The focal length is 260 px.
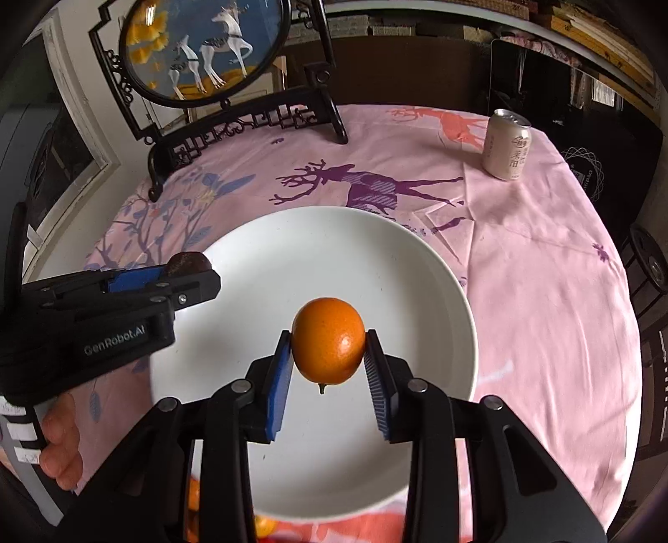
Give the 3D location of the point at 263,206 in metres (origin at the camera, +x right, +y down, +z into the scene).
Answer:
(-0.083, -0.081, 0.302)

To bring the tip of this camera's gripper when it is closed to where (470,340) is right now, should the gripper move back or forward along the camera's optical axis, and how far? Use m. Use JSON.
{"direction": "forward", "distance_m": 0.020}

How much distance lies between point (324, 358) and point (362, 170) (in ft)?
0.938

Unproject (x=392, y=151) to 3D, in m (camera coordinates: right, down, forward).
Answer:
(0.092, -0.180, 0.344)

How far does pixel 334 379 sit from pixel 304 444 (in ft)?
0.314

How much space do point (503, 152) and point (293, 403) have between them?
0.364 m

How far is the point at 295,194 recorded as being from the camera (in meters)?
0.307

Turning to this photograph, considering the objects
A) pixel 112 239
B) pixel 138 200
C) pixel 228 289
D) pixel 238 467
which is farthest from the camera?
pixel 138 200

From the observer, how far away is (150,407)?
0.180 metres

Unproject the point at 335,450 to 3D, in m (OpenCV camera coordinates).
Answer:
(0.003, 0.122, 0.146)

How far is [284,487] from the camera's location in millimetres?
127

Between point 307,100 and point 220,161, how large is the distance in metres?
0.193

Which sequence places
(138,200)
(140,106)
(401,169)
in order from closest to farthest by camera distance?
(401,169)
(138,200)
(140,106)

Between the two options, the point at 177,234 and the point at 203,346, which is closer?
the point at 203,346

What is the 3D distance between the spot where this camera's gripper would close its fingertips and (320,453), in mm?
91

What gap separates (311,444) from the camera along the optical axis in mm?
151

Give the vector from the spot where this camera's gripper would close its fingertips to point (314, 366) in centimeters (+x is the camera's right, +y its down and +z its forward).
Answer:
(-0.7, 0.1, -3.2)

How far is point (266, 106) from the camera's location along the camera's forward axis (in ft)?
1.235

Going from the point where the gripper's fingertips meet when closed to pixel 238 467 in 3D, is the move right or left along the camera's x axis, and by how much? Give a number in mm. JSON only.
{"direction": "left", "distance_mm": 22}

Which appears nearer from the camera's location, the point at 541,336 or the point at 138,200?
the point at 541,336

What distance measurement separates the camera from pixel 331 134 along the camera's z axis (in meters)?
0.404

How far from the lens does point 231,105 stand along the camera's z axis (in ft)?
1.193

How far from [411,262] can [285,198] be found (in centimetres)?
18.0

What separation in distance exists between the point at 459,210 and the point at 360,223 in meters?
0.119

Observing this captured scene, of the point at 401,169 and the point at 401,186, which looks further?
the point at 401,169

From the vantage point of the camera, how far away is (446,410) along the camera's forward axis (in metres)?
0.061

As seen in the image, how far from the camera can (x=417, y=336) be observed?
181 mm
